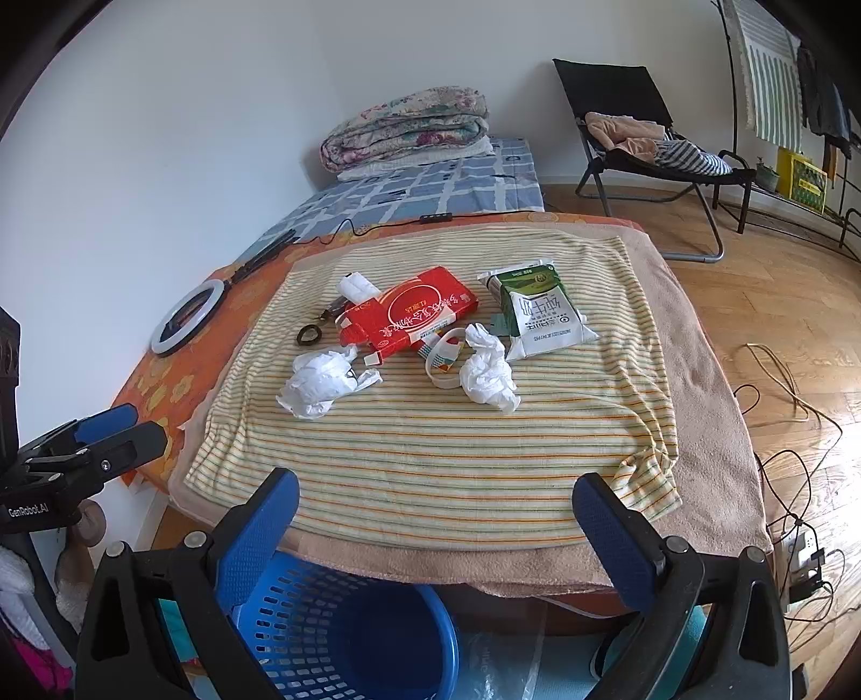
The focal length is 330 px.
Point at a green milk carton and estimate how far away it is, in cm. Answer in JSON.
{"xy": [536, 313], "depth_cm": 31.6}
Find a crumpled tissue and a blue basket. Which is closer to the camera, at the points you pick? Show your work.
Crumpled tissue: at (487, 372), depth ≈ 27.9 cm
Blue basket: at (345, 630), depth ≈ 39.8 cm
Comparison: 27.9 < 39.8
Closer to the camera: crumpled tissue
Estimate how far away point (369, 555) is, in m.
0.23
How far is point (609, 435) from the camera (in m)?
0.25
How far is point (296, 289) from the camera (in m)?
0.53
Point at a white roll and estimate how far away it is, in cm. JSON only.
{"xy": [358, 287], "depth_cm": 40.3}
